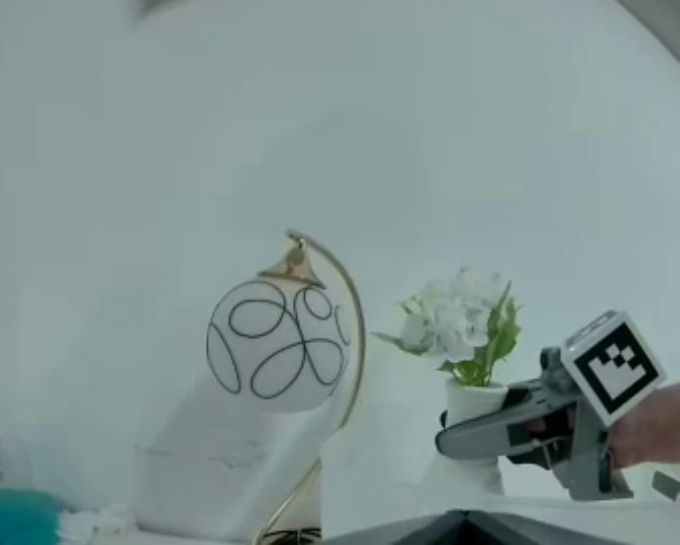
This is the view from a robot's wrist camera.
[request] Could you estimate how far pixel (x=322, y=430) is from the camera, in millimetres?
[reply] 391 mm
[request] How far is pixel (x=298, y=485) from me, looking through this camera, in millimetres?
[reply] 365 mm
[request] What depth does the camera see pixel (x=504, y=118) at, in millimetres?
[reply] 524 mm
[request] Which is farther from the spot the photo was taken from, pixel (x=423, y=189) or pixel (x=648, y=392)?
[reply] pixel (x=423, y=189)
[request] Estimate, in the real 3D scene, the distance from pixel (x=298, y=485) to pixel (x=577, y=438). (Unit: millimetres)
[reply] 361 mm
[request] What depth would a depth sensor at the camera report for pixel (x=575, y=365), in millimetres?
[reply] 160 mm
[request] Where along the depth axis is pixel (x=577, y=438), counting from the camera, in millimetres?
[reply] 152 mm
[request] distance pixel (x=423, y=189) and pixel (x=575, y=365)
(Unit: millimetres)
[reply] 369 mm
